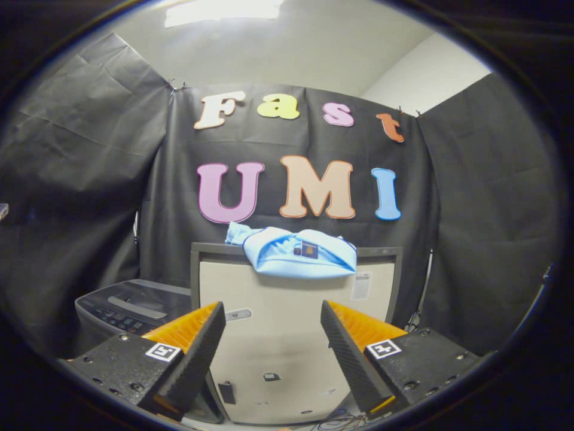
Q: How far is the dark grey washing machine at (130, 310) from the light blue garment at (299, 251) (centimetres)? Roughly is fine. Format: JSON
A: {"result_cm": 48}
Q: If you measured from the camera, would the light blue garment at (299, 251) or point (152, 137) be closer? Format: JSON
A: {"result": "light blue garment at (299, 251)"}
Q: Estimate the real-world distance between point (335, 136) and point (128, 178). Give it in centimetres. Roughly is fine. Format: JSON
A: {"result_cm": 98}
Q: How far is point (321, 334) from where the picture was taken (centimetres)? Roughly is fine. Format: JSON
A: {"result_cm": 28}
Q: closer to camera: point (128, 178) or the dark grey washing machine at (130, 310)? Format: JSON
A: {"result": "dark grey washing machine at (130, 310)"}
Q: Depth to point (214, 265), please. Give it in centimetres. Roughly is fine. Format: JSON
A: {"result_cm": 29}
